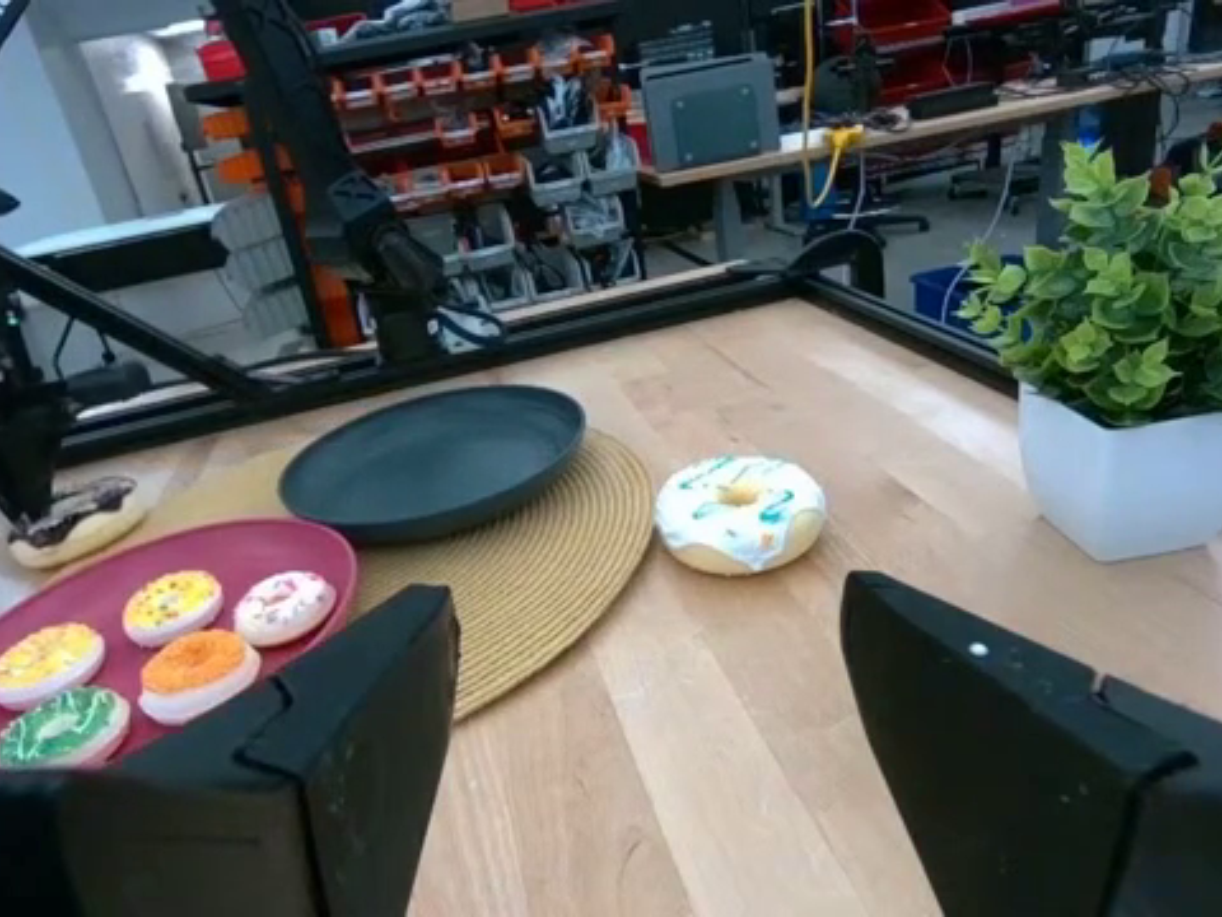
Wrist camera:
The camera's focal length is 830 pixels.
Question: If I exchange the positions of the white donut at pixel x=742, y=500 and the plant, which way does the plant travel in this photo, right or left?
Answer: Left.

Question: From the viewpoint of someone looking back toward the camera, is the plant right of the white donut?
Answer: No.

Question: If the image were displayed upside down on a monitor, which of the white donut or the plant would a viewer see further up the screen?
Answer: The white donut.

